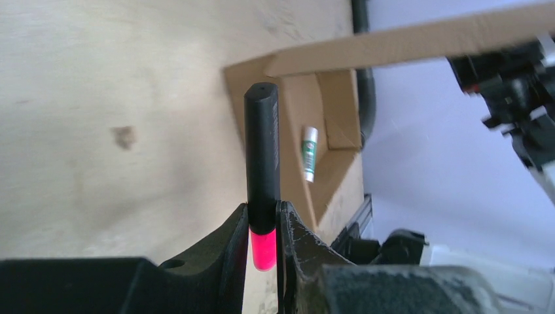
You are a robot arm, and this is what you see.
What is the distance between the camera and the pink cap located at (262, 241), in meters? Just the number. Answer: 0.139
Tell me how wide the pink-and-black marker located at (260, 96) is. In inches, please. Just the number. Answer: 0.6
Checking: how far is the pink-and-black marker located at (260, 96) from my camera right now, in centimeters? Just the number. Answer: 11.5
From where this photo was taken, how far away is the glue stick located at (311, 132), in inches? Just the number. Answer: 16.6
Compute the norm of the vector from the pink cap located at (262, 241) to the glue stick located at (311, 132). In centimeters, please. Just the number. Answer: 29.9
